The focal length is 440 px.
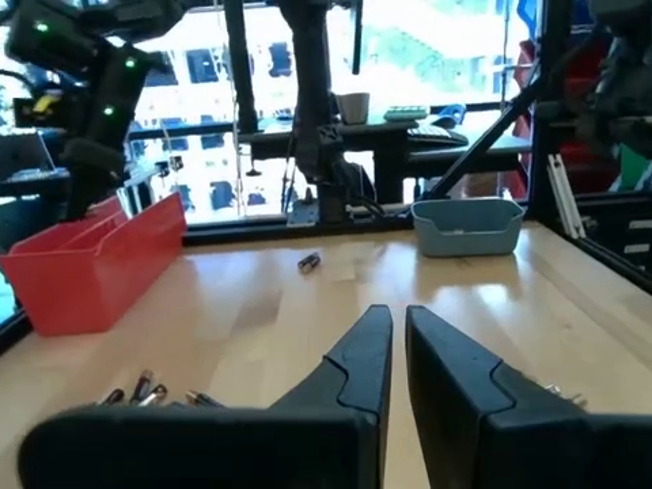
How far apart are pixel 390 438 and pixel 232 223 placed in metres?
0.585

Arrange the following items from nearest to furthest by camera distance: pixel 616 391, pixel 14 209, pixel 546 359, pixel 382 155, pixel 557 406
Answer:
pixel 557 406 → pixel 616 391 → pixel 546 359 → pixel 382 155 → pixel 14 209

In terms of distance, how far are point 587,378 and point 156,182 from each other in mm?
2439

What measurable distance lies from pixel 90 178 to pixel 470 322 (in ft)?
1.461

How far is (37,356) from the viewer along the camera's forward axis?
1.562ft

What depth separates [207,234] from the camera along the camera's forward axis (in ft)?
2.558

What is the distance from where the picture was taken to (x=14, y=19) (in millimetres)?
443

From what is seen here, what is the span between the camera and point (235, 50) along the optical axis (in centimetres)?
103.8

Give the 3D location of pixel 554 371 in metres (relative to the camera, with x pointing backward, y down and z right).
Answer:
(-0.365, 0.108, 0.196)

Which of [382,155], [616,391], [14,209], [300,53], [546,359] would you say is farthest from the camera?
[14,209]

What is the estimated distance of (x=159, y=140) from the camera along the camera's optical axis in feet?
10.677

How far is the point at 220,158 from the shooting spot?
10.876 ft

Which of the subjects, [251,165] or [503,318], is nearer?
[503,318]

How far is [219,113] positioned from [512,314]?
3113 millimetres

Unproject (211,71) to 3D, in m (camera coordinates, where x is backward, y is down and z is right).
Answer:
(-3.138, -1.217, -0.802)

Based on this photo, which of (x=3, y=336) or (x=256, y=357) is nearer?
(x=256, y=357)

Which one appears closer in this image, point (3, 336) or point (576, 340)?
point (576, 340)

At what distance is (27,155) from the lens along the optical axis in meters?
2.495

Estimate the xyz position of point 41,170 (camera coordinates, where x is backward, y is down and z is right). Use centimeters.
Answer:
(-250.0, -41.0, -157.4)

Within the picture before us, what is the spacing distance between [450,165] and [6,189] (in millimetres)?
2141

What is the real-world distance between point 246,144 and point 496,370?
113.7cm

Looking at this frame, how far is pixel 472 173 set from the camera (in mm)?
906

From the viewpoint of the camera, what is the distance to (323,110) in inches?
27.18
